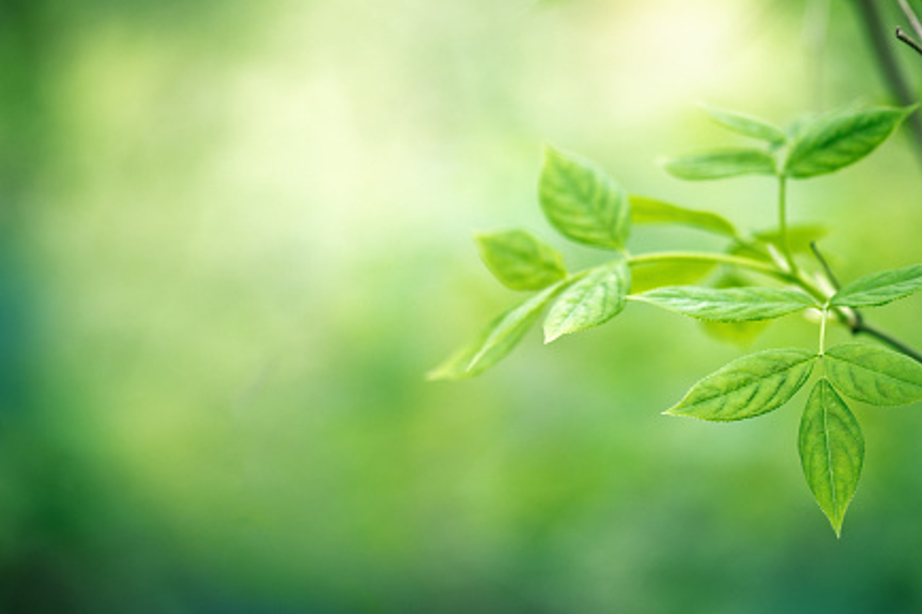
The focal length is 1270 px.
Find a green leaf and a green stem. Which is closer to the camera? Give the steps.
Green leaf: pixel (729, 302), depth ~ 33.1 cm
Green stem: pixel (784, 222), depth ~ 39.7 cm
Comparison: 33.1 < 39.7
Answer: green leaf
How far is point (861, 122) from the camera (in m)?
0.38
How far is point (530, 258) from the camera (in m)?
0.39
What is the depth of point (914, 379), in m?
0.31
